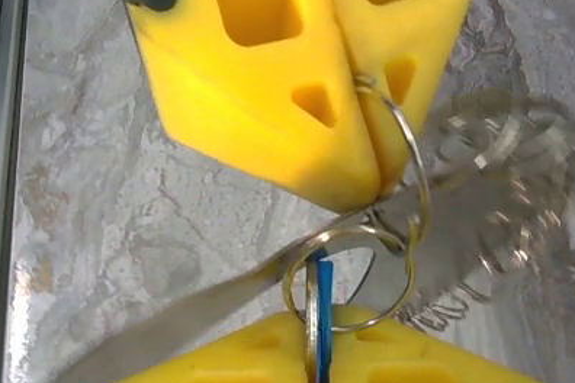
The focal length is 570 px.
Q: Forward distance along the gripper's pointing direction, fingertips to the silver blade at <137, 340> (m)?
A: Around 0.118 m forward.
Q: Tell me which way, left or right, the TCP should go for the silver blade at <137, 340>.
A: For the silver blade at <137, 340>, it's left.
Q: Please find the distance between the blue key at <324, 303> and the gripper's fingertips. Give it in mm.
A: Close to 18 mm.
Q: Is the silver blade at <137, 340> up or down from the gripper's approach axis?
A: The gripper should go down.
